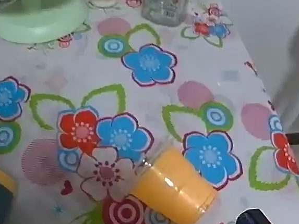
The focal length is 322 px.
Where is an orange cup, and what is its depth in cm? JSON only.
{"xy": [173, 190], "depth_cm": 29.6}
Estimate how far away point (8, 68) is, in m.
0.474
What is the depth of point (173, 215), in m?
0.303
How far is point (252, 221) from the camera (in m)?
0.096
